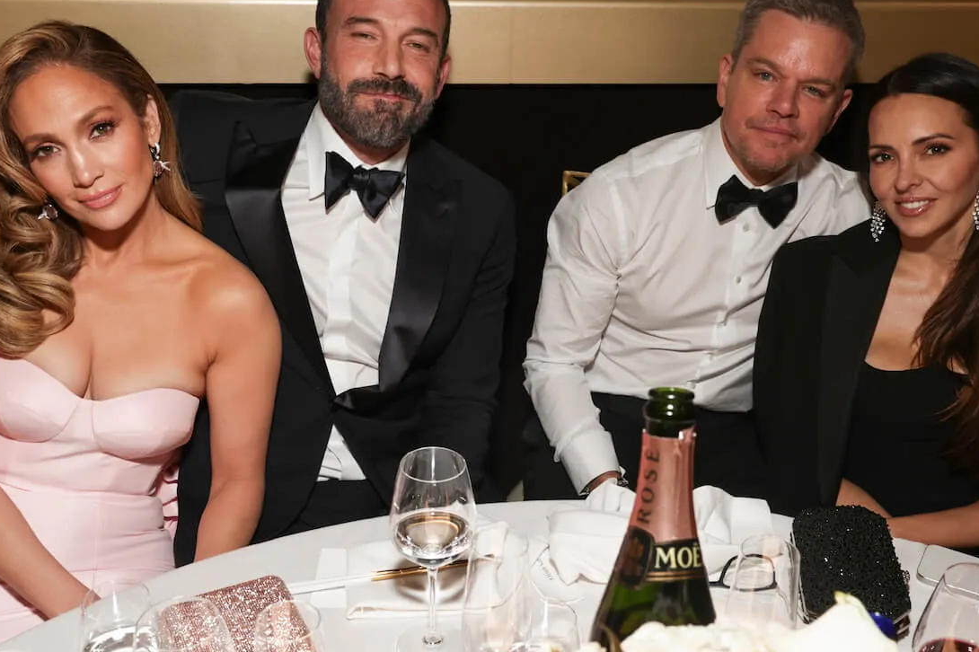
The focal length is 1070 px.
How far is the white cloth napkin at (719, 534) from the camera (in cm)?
150.7
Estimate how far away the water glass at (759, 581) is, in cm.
128.7
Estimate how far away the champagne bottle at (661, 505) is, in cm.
110.4
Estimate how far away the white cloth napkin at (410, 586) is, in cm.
143.9
